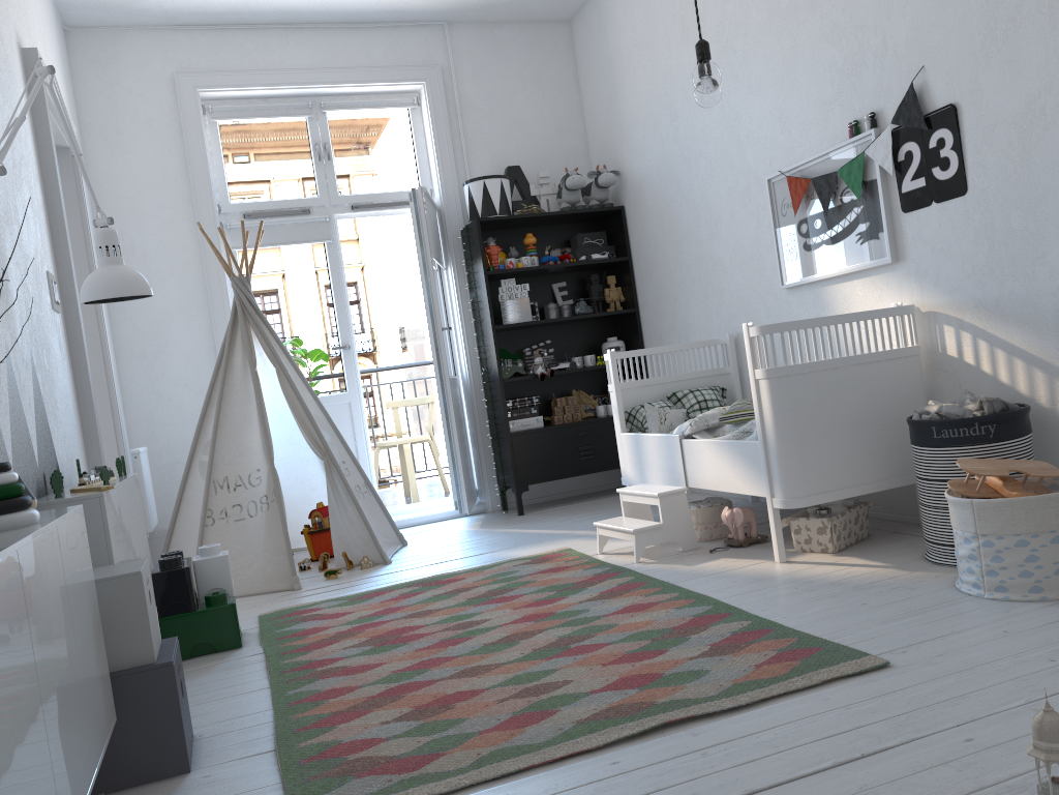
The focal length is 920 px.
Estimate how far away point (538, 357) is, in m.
5.451
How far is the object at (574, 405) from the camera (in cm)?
549.6
